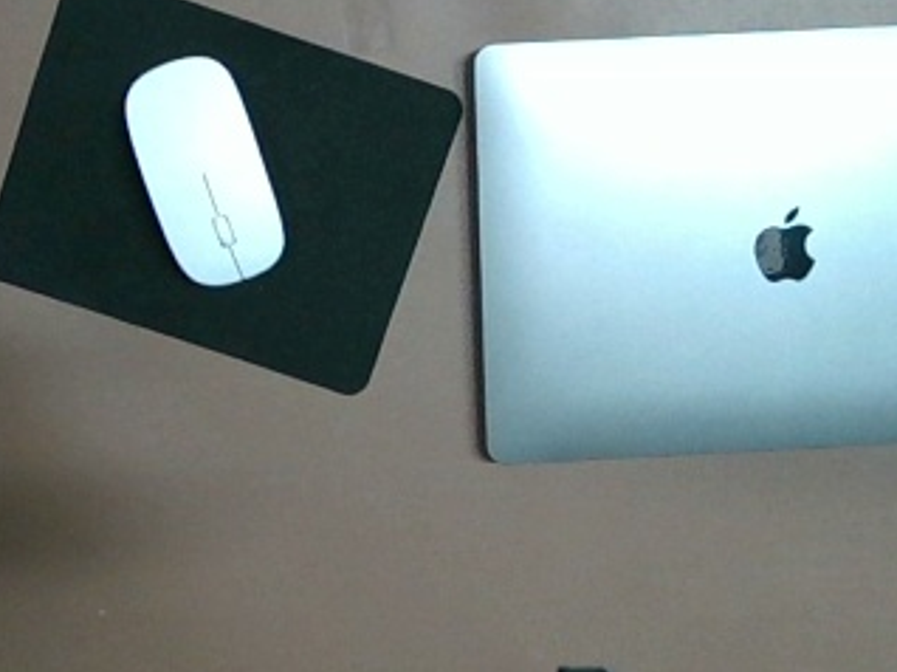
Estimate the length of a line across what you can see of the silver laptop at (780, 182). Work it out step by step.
Actual span ≈ 20.8 cm
Endpoints: (774, 31), (792, 443)
Span in pixels = √((792 - 774)² + (443 - 31)²) = 412 px
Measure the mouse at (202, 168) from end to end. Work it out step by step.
Actual span ≈ 11.0 cm
Endpoints: (168, 64), (240, 281)
Span in pixels = √((240 - 168)² + (281 - 64)²) = 229 px
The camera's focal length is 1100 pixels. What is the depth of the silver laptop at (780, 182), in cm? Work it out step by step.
Depth = focal length · actual span / span in pixels = 1100 · 20.8 / 412 = 55.5 cm
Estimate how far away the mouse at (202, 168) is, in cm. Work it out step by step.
Depth = focal length · actual span / span in pixels = 1100 · 11.0 / 229 = 52.8 cm
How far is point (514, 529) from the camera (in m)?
0.57
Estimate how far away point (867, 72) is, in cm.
53.7
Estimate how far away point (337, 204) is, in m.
0.55
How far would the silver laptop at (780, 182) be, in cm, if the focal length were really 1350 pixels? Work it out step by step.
Depth = focal length · actual span / span in pixels = 1350 · 20.8 / 412 = 68.2 cm
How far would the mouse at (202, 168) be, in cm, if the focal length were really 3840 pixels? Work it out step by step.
Depth = focal length · actual span / span in pixels = 3840 · 11.0 / 229 = 184.5 cm
